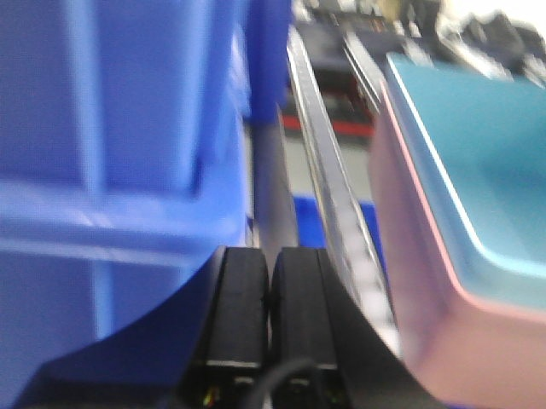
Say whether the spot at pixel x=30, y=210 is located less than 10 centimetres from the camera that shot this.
No
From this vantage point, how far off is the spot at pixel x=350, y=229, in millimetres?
435 millimetres
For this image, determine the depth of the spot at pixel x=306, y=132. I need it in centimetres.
61.1 centimetres
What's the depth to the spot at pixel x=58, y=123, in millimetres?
142 millimetres
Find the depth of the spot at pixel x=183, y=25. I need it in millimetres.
127 millimetres
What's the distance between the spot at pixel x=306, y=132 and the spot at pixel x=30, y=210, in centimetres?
48.5 centimetres
